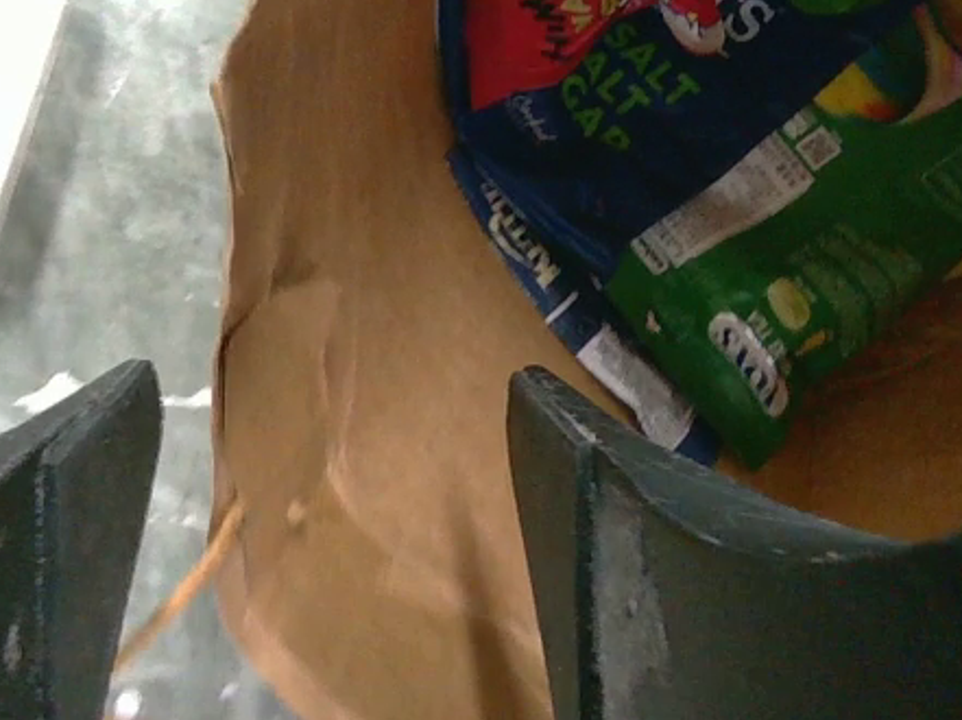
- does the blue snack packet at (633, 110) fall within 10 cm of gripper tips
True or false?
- false
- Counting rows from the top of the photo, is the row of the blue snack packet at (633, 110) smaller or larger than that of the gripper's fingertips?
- smaller
